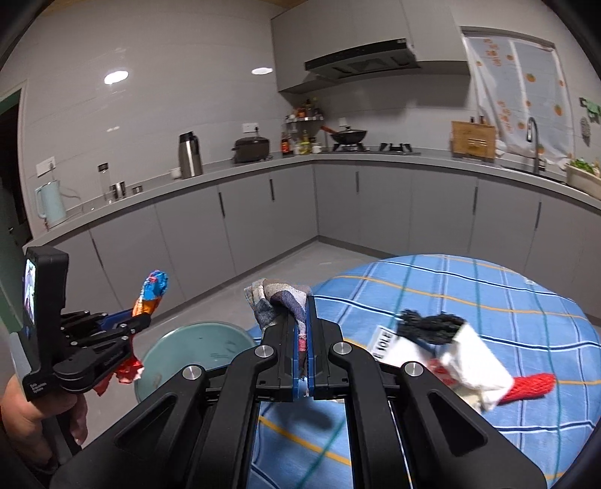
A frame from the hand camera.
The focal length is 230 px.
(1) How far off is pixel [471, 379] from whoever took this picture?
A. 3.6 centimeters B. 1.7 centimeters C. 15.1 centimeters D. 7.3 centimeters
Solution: C
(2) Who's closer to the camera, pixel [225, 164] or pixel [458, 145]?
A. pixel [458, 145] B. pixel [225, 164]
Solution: A
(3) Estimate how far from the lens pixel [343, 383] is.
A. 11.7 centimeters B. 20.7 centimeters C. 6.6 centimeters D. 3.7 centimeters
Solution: C
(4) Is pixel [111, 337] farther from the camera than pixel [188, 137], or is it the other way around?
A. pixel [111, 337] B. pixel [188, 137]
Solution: B
